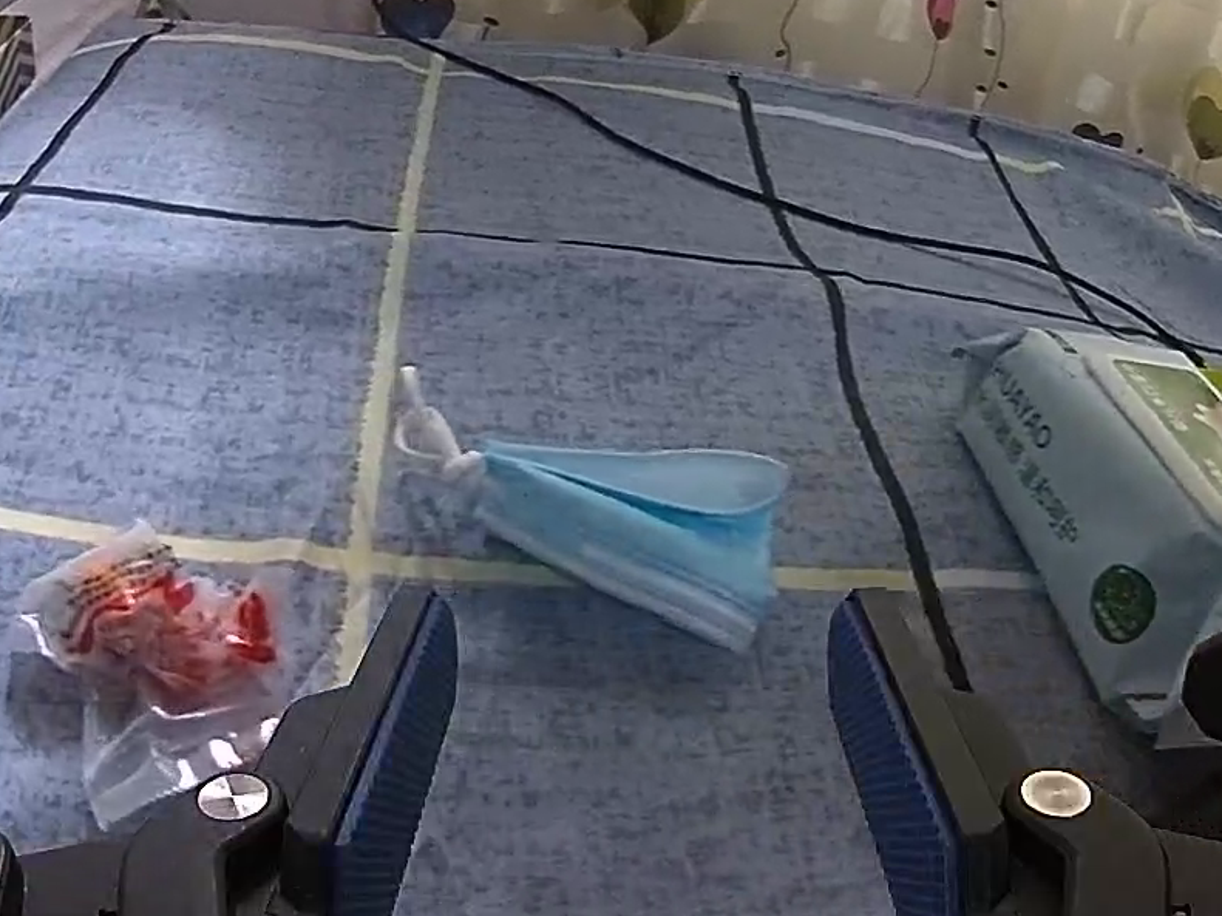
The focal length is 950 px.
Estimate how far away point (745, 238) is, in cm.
42.3
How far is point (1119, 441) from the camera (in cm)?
26.9
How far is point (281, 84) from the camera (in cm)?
43.2
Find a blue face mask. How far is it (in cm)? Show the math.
Pixel: (660, 530)
Edges: (437, 475), (771, 559)
Span in pixels = sqrt((771 - 437)^2 + (559 - 475)^2) = 344 px
True span ≈ 9.3 cm
Depth = focal length * true span / span in pixels = 950 * 9.3 / 344 = 25.7 cm
